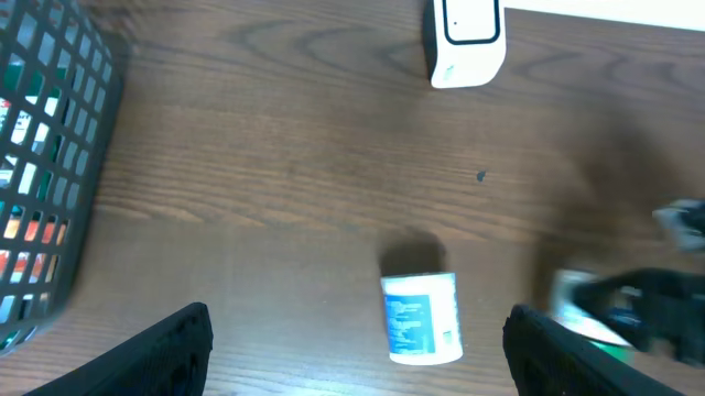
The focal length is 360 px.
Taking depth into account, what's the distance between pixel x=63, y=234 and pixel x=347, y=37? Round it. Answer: 41 centimeters
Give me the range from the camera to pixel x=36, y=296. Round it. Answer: Estimated at 34 centimeters.
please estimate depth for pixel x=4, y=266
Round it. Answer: 29 centimeters, roughly.
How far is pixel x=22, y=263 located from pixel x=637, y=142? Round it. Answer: Close to 73 centimeters.
